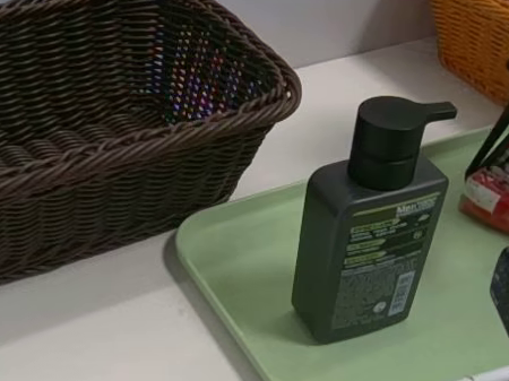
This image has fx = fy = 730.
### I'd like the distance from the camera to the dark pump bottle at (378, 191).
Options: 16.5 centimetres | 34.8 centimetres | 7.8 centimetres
34.8 centimetres

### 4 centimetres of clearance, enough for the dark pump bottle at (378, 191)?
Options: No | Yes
No

